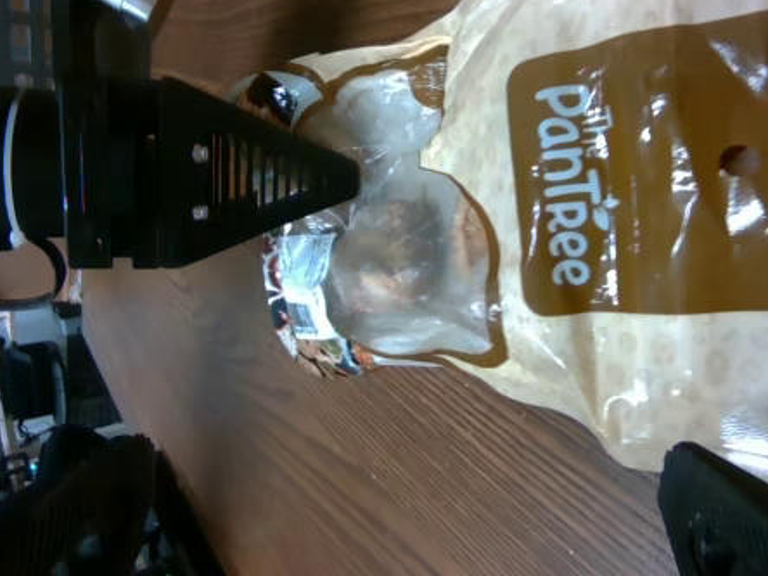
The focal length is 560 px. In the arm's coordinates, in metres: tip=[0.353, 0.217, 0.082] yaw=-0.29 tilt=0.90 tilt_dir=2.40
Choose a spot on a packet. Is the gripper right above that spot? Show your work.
Packet: at (578, 102)
Going straight down, the gripper lands at: (643, 377)
Gap right in the picture ≈ -0.019 m
Gap up in the picture ≈ 0.073 m
Picture right, in the arm's axes = (cos(yaw), sin(yaw)) = (cos(-0.29), sin(-0.29)) = (0.958, -0.286)
Picture up, in the arm's axes = (-sin(yaw), cos(yaw)) = (0.286, 0.958)
Move = gap right · picture right + gap up · picture up = -0.019 · (0.958, -0.286) + 0.073 · (0.286, 0.958) = (0.003, 0.075) m
New position = tip + move = (0.353, 0.217) + (0.003, 0.075) = (0.356, 0.292) m
Length of the move = √(0.003² + 0.075²) = 0.075 m
Lined up (within 0.02 m)? 0.075 ≥ 0.02, so no
